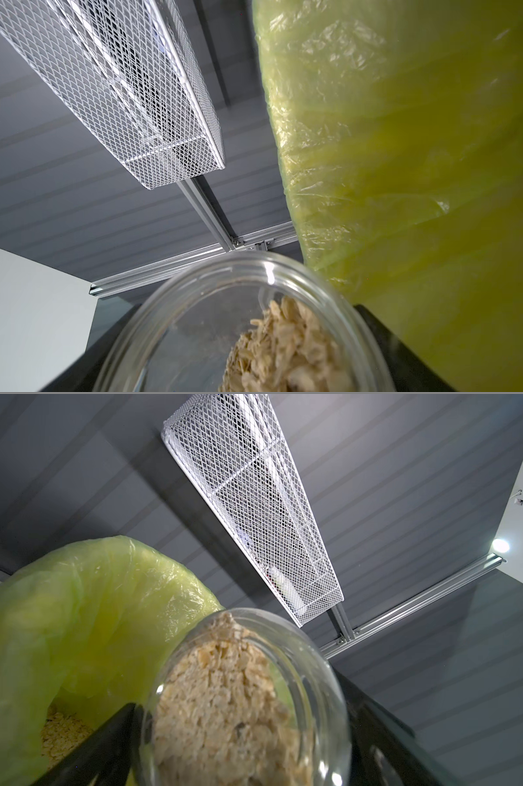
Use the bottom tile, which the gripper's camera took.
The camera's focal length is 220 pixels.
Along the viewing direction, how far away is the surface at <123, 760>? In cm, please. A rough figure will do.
Looks like 8cm.

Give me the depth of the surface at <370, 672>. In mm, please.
Estimated at 738mm.

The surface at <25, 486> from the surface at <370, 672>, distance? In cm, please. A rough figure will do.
Approximately 91cm.

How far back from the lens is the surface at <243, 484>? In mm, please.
Roughly 354mm.

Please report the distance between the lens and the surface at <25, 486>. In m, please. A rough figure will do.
Roughly 0.29m from the viewpoint.

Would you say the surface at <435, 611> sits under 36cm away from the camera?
No.

